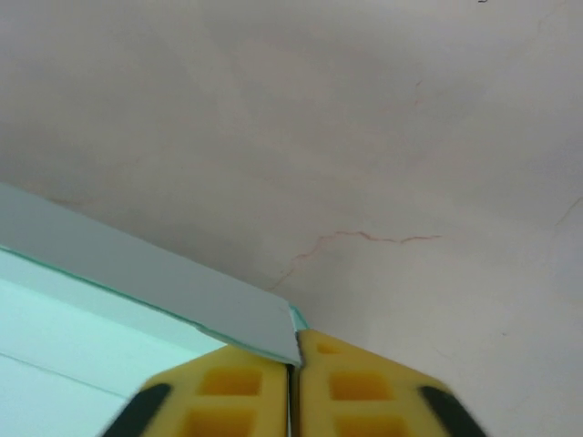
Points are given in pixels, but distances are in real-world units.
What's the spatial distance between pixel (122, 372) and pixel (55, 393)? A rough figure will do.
~5cm.
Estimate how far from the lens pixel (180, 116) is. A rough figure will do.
~24cm.
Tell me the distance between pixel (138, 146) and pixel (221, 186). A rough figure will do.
~7cm.
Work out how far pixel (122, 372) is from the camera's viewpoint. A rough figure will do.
~19cm.
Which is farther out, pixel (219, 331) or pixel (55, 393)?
Pixel (55, 393).
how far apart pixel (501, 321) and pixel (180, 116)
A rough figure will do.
~24cm.
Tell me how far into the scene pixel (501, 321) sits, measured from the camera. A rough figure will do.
~21cm.
